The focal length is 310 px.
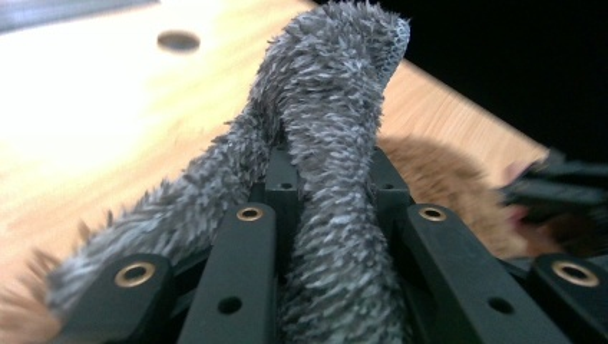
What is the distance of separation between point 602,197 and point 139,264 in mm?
250

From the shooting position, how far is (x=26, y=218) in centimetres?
21.2

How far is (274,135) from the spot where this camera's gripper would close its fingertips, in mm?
17

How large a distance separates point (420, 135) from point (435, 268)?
0.339 metres

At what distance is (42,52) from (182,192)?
1.117 ft

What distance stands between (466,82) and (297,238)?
0.593 metres

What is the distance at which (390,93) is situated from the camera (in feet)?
1.352

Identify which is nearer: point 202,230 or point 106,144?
point 202,230

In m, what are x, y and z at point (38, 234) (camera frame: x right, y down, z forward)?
(-0.179, 0.042, 0.207)

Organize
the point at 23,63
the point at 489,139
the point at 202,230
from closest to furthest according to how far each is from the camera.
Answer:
the point at 202,230 < the point at 23,63 < the point at 489,139

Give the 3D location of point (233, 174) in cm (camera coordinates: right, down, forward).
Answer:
(-2.3, 0.1, 10.0)

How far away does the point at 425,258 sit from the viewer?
6.3 centimetres

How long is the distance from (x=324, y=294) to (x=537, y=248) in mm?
213

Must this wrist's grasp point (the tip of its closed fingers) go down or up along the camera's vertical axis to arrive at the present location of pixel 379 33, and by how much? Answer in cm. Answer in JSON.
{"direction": "up", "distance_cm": 4.6}

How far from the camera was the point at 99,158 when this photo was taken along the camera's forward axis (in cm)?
25.3

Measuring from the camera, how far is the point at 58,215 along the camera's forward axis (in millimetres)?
218

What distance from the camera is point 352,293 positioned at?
0.067 m

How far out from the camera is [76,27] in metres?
0.346

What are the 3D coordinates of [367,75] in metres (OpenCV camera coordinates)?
(0.021, -0.032, 0.104)

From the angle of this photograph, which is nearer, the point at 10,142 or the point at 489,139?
the point at 10,142

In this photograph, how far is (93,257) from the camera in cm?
8.3

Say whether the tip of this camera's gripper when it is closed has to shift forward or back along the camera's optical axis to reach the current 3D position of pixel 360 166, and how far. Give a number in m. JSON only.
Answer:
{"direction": "back", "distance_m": 0.019}

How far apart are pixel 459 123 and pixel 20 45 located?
1.641 ft

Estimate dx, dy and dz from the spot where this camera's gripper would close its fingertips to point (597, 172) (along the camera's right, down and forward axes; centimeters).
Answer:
(18.1, 0.5, 8.8)

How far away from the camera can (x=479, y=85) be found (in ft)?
1.809

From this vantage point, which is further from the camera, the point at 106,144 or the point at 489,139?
the point at 489,139

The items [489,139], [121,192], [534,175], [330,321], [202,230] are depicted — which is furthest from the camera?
[489,139]
